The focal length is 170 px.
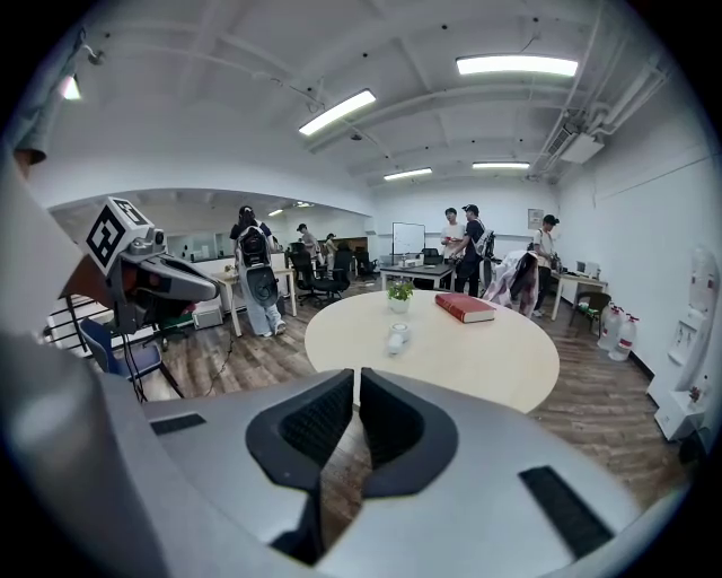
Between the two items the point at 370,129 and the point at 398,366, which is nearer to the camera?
the point at 398,366

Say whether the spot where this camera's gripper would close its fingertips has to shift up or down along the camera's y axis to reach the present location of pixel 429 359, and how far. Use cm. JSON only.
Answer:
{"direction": "down", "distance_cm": 15.2}

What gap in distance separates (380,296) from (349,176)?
5.153 metres

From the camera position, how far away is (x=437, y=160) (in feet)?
12.120

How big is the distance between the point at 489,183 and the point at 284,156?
17.886ft

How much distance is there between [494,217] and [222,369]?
252.38 inches

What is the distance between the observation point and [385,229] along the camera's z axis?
19.754ft

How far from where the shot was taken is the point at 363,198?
18.105ft

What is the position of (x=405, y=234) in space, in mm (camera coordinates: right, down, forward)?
(1325, -1570, 4956)

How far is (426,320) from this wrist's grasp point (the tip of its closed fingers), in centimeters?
65.5

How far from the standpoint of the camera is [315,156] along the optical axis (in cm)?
371.6

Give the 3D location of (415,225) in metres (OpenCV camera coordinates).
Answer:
(1.689, -1.909, 5.047)

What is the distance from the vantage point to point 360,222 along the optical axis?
20.678ft

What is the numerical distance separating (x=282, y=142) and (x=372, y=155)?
7.617ft

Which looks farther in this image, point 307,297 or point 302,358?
point 307,297

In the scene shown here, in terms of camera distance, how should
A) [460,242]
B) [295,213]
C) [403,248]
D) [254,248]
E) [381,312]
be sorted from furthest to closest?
[295,213], [403,248], [460,242], [254,248], [381,312]

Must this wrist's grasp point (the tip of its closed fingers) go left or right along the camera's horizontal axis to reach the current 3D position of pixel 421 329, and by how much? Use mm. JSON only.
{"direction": "right", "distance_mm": 232}

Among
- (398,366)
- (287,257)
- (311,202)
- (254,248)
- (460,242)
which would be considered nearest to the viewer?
(398,366)

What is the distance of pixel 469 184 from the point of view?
4.153m

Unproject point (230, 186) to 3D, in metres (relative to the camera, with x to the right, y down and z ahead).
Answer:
(-2.388, -1.811, 2.395)

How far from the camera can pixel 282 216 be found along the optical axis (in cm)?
548.0

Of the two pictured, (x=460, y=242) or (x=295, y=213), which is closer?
(x=460, y=242)

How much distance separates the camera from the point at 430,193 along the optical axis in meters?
4.896

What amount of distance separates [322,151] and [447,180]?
3776mm

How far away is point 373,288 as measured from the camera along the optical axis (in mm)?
4360

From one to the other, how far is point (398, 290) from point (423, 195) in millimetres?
5535

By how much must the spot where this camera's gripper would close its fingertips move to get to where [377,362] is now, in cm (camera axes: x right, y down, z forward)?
(4.9, 15.4, 33.0)
